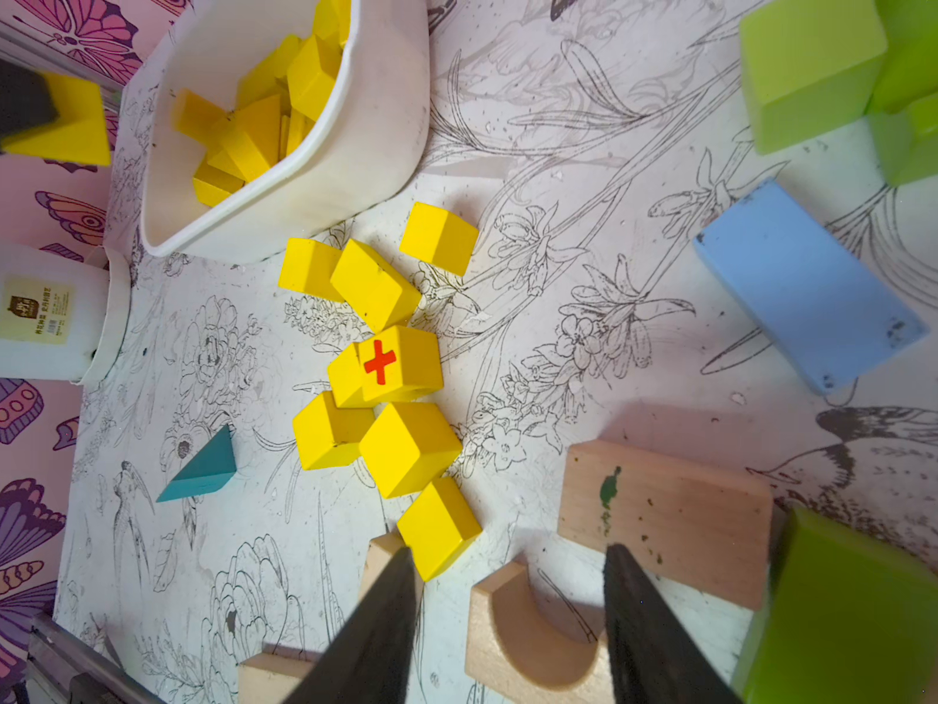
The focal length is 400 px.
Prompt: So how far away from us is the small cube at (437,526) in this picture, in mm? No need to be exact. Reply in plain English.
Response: I'd say 181 mm.

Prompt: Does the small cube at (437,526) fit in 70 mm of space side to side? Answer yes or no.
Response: yes

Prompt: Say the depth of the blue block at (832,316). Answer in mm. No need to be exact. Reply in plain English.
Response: Maybe 115 mm.

